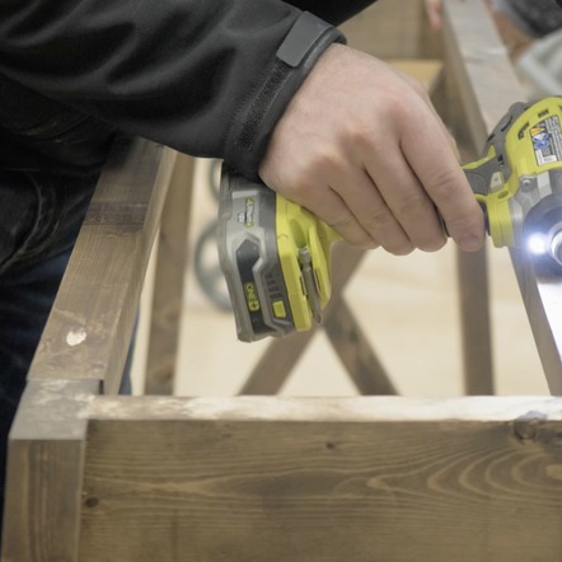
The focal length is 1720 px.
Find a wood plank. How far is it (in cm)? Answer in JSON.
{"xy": [107, 268], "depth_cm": 94.1}
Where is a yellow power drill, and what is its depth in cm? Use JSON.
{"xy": [507, 185], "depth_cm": 104.6}
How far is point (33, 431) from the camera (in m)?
0.804
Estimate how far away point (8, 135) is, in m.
1.056
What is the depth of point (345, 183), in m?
0.937
